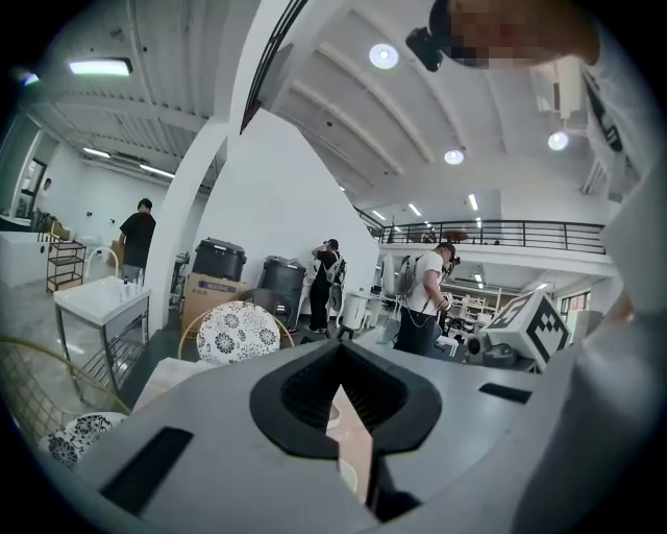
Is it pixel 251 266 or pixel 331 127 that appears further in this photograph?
pixel 331 127

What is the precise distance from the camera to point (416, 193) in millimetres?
5330

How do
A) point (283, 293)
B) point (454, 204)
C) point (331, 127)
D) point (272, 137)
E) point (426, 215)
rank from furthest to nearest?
point (426, 215)
point (454, 204)
point (331, 127)
point (272, 137)
point (283, 293)

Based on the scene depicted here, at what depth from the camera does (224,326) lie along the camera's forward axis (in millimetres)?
628

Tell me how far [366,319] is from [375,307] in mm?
392

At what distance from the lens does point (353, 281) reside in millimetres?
3438

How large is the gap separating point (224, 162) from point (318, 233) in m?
1.982

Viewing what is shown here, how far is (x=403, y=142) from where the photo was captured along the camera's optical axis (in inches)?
168.31

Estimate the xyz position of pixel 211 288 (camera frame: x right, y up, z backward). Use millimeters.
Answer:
(-1200, -231, -1286)

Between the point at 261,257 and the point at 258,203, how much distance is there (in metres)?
0.831

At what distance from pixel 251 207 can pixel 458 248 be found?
16.214 ft

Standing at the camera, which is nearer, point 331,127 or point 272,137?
point 272,137

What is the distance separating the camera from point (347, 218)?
3259 millimetres

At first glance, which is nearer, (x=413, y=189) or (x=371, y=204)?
(x=413, y=189)

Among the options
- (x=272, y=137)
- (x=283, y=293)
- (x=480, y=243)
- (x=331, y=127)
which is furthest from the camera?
(x=331, y=127)

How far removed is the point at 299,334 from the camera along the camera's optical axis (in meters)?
2.123

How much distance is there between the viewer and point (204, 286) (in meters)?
1.249

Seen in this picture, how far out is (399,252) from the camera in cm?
514.7

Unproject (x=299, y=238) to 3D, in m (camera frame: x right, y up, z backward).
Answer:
(-0.610, 0.451, -2.643)

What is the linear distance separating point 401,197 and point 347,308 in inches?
195.46

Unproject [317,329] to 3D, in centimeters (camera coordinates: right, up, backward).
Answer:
(-28.0, -101.5, -236.3)

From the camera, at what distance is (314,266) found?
2.420m

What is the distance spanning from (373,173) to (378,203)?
133.2cm
